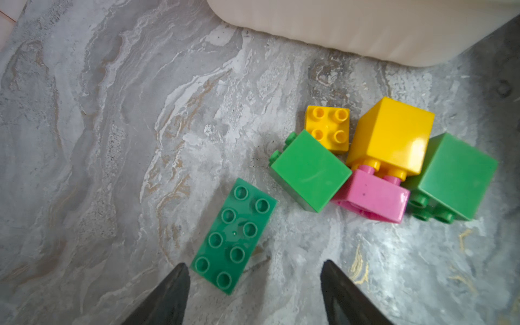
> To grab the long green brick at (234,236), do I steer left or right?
That's left.
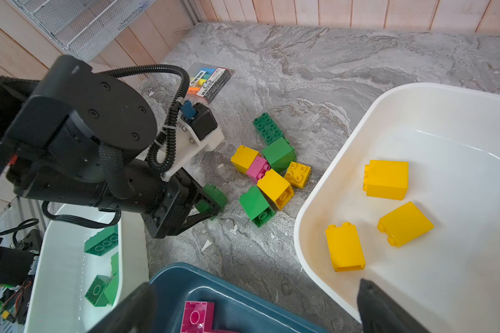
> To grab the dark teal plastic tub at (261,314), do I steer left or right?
That's right.
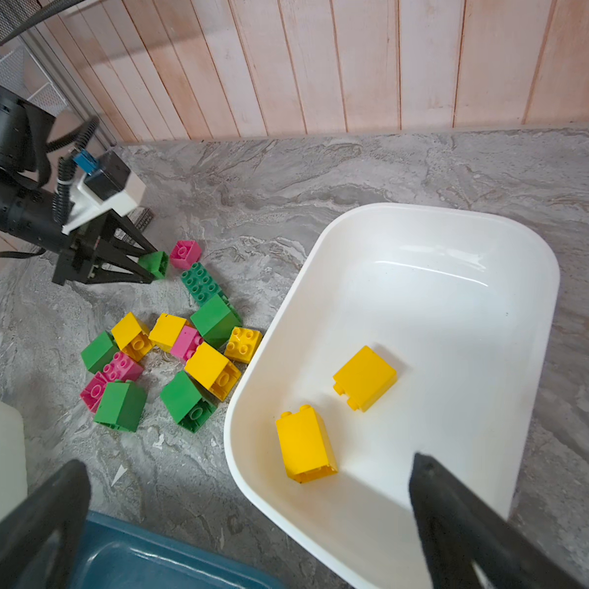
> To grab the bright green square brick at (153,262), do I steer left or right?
That's left.
